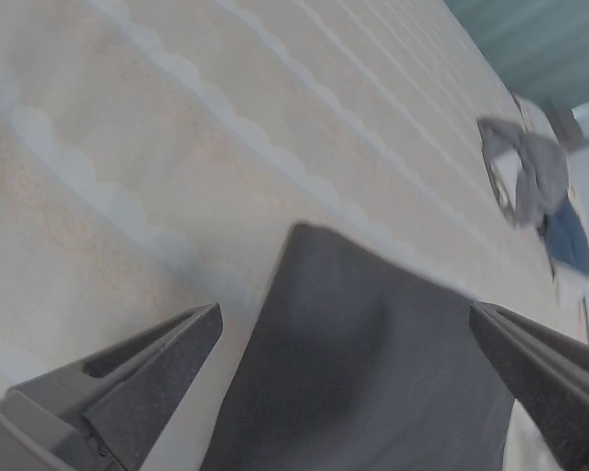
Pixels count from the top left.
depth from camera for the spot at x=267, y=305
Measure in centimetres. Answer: 13.1
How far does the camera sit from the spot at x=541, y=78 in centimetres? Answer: 94.4
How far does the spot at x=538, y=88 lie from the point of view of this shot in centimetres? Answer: 100.4
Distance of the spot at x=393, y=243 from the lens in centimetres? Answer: 19.7
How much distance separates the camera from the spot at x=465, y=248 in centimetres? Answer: 25.7
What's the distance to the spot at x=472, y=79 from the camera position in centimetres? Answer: 49.4
